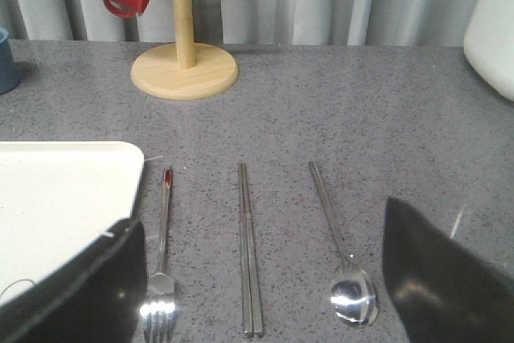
In gripper coordinates, the offset from the fingertips to the fork @ column 158, row 307 is 3 inches left, 7 inches down and 6 inches forward.
The fingertips will meet the spoon @ column 354, row 294 after a gripper-frame move of 3 inches right, 7 inches down and 7 inches forward.
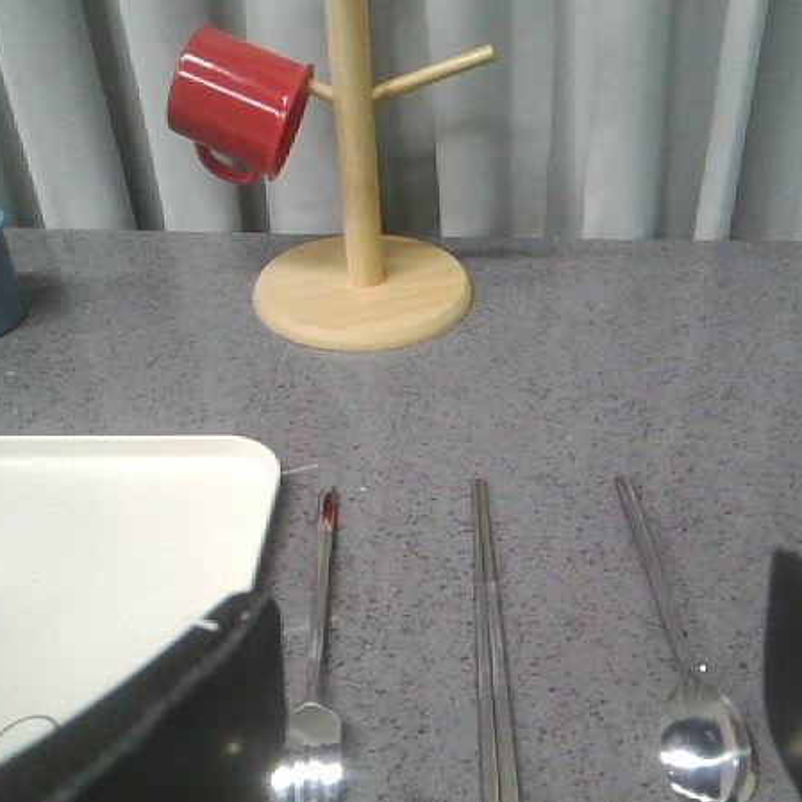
In gripper coordinates, the offset from the fingertips to the spoon @ column 706, row 754 is 3 inches right, 7 inches down and 7 inches forward.
The fingertips will meet the fork @ column 309, row 772 after a gripper-frame move of 3 inches left, 7 inches down and 6 inches forward.
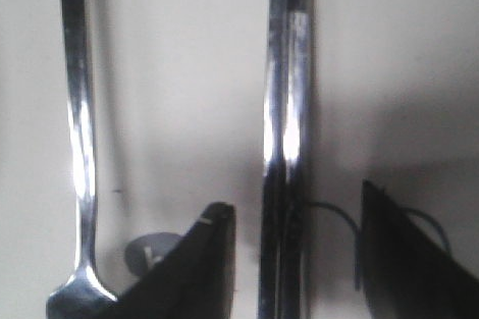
In gripper coordinates, the offset from the fingertips to the spoon @ column 83, row 296 is 2 inches left, 1 inch down and 0 inches forward.
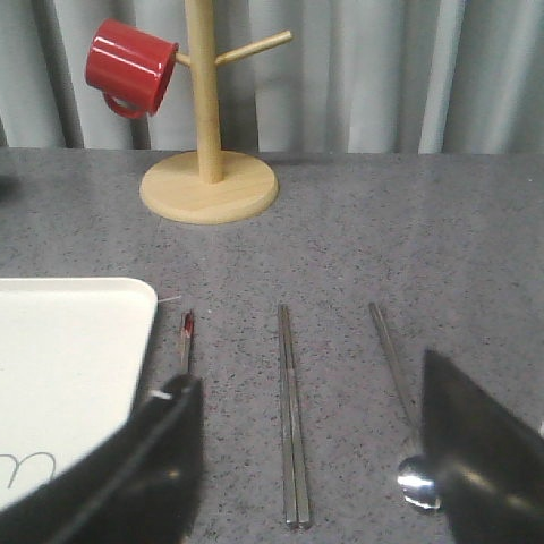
In gripper coordinates, the offset from the fingertips to the spoon @ column 417, row 486 is 2 inches right, 7 inches down and 7 inches forward.
